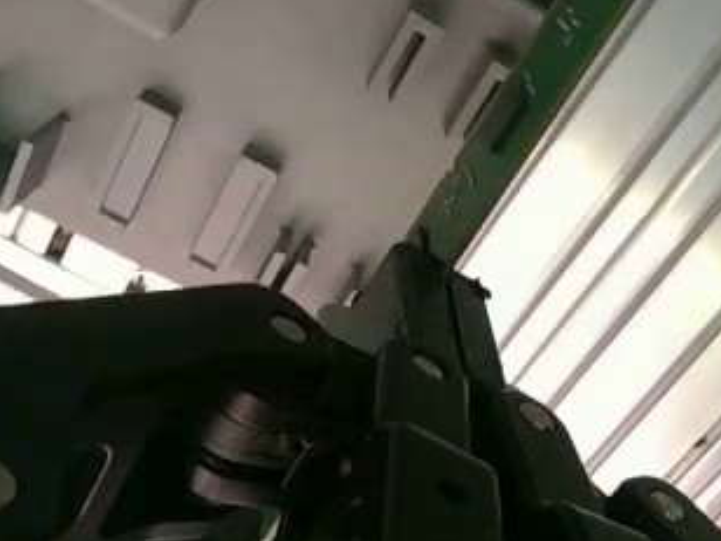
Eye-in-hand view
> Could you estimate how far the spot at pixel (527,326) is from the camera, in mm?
434mm
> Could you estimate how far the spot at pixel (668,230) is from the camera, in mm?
412mm
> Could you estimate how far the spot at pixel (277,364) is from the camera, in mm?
111mm
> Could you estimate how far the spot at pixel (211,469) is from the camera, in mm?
111mm
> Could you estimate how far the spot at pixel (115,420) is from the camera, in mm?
95mm
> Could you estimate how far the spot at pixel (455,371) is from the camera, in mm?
129mm
